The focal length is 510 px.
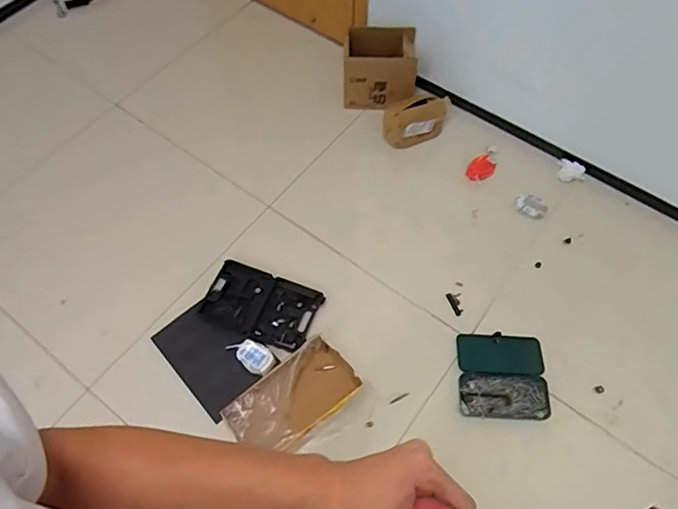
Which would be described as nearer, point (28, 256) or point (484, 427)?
point (484, 427)

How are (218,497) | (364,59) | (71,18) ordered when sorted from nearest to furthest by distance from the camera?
(218,497) < (364,59) < (71,18)

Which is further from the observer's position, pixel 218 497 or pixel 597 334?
pixel 597 334

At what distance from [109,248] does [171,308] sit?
34.1 cm

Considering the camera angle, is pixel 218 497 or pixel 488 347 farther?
pixel 488 347

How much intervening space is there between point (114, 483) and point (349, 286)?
1314 millimetres

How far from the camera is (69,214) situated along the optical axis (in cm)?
176.4

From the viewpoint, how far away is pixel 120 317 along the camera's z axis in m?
1.578

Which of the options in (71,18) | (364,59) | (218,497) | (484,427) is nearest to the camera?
(218,497)

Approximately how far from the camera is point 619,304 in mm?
1693

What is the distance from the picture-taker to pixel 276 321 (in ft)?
5.121

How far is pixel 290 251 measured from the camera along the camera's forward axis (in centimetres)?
172.4

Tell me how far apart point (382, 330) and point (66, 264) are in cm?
106.7

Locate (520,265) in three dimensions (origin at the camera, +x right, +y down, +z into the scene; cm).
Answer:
(60.0, 3.5, 168.5)

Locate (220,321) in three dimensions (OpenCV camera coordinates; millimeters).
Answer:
(-361, 206, 1563)

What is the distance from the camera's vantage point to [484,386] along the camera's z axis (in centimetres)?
145.4

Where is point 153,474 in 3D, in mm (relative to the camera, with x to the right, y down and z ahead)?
(-138, 164, 380)

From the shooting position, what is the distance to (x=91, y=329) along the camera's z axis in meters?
1.567

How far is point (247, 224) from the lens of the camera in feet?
5.754

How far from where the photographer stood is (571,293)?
167.2cm

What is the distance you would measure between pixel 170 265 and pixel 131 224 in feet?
0.773

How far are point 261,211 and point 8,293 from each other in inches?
34.25

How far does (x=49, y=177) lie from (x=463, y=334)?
1528 mm
